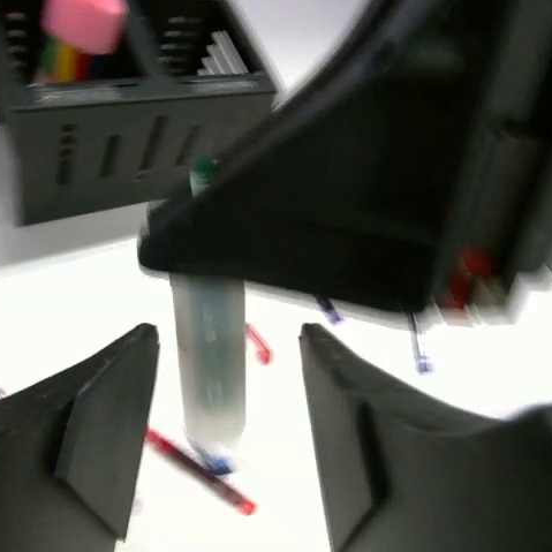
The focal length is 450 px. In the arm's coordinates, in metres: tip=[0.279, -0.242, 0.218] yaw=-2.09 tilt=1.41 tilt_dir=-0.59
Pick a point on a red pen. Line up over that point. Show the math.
Red pen: at (233, 497)
Where the gripper would land: (227, 330)
Offset right in the picture ≈ 0.082 m
Offset up in the picture ≈ -0.037 m
Picture right, in the arm's axes = (cos(yaw), sin(yaw)) = (cos(-2.09), sin(-2.09)) = (-0.496, -0.868)
Picture up, in the arm's axes = (-sin(yaw), cos(yaw)) = (0.868, -0.496)
Move = offset right × picture right + offset up × picture up = 0.082 × (-0.496, -0.868) + (-0.037) × (0.868, -0.496) = (-0.073, -0.053) m
New position = tip + move = (0.279, -0.242) + (-0.073, -0.053) = (0.206, -0.295) m
Distance to move = √((-0.073)² + (-0.053)²) = 0.090 m
Lined up already (within 0.02 m)? 0.090 ≥ 0.02, so no
